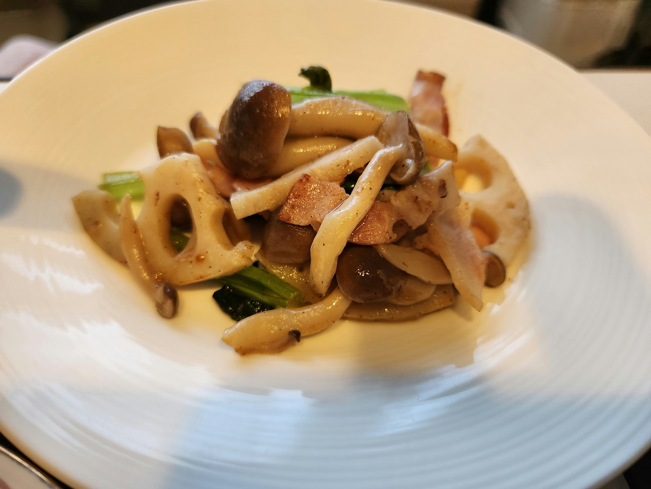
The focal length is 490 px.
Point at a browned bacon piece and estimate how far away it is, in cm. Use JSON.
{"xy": [310, 201], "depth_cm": 13.6}
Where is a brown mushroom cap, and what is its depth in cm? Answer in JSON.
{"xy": [255, 128], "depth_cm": 13.6}
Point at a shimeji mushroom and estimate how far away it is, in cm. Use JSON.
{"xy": [357, 124], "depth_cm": 15.1}
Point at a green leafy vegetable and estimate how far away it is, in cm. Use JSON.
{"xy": [326, 90], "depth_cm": 17.7}
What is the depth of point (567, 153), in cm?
17.1
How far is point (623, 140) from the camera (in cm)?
16.4
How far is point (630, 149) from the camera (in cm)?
16.1
